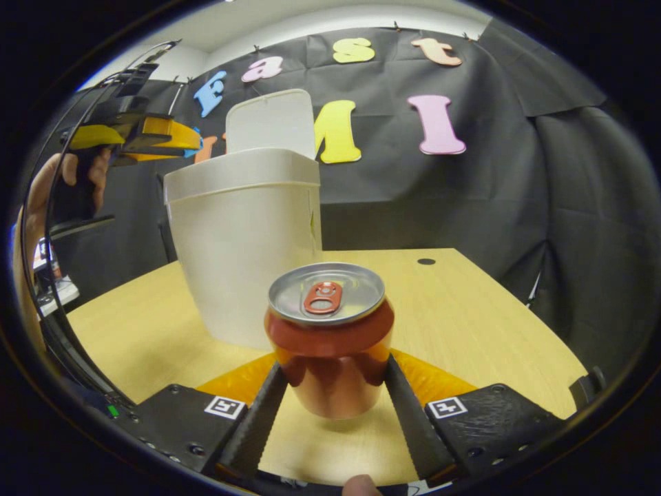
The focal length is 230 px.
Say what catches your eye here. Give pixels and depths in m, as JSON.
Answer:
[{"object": "bin", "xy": [246, 248], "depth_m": 0.238}, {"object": "red can", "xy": [329, 337], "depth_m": 0.080}]

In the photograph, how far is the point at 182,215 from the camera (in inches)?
9.23

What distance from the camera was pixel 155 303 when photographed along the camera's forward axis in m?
0.421

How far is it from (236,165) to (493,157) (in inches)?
31.06

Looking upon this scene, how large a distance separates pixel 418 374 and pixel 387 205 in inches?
26.57

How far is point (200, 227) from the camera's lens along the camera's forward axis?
0.235 metres

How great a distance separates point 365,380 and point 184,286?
62.7 cm

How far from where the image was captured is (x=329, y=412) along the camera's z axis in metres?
0.101

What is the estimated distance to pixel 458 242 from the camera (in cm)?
68.0

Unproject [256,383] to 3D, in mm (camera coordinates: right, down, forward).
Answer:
(-39, 79, 88)

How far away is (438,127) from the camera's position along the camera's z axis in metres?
0.567

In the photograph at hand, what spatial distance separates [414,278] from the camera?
0.492 metres

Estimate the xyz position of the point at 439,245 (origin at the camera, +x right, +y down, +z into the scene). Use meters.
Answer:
(0.387, -0.012, 0.707)

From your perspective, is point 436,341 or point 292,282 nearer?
point 292,282

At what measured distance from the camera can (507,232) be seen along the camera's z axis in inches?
23.37

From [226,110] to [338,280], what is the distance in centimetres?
113.8

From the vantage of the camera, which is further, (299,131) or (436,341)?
(299,131)

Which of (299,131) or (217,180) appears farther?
(299,131)
